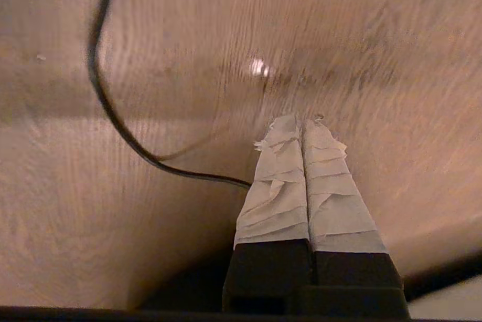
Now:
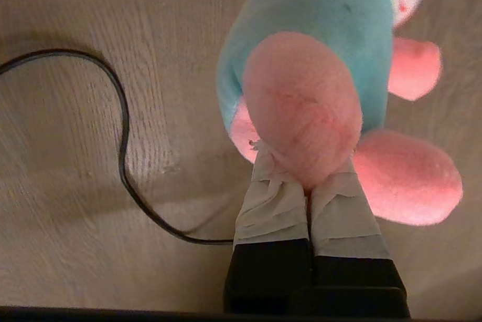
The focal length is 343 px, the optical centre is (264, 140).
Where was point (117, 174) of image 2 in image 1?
[82, 65]
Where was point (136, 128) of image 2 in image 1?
[120, 3]
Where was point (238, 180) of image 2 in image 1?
[238, 103]
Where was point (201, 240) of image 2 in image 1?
[177, 170]
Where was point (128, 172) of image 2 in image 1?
[98, 64]
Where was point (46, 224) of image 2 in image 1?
out of view
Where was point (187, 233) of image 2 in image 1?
[162, 159]
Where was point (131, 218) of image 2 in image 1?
[93, 129]
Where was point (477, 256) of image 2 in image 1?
[433, 222]
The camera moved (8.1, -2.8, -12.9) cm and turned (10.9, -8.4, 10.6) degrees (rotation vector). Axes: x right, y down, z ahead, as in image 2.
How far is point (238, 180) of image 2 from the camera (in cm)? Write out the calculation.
Same point in image 1: (238, 103)
Lens distortion: small
Without the rotation = (238, 103) rotated by (-10.9, 8.4, -10.6) degrees = (288, 169)
Parallax in x = 288 - 238 = 50 px
Pixels from centre = 288 - 264 = 24 px
Depth = (focal length · move right - pixels from centre · move ahead) / parallax = (343 · 8.1 - 24 · (-12.9)) / 50 = (2778.3 - (-309.6)) / 50 = 3087.9 / 50 = 61.8 cm
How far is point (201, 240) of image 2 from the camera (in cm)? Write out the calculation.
Same point in image 1: (177, 170)
Lens distortion: small
Without the rotation = (177, 170) rotated by (-10.9, 8.4, -10.6) degrees = (240, 247)
Parallax in x = 240 - 201 = 39 px
Pixels from centre = 240 - 264 = -24 px
Depth = (focal length · move right - pixels from centre · move ahead) / parallax = (343 · 8.1 - (-24) · (-12.9)) / 39 = (2778.3 - 309.6) / 39 = 2468.7 / 39 = 63.3 cm
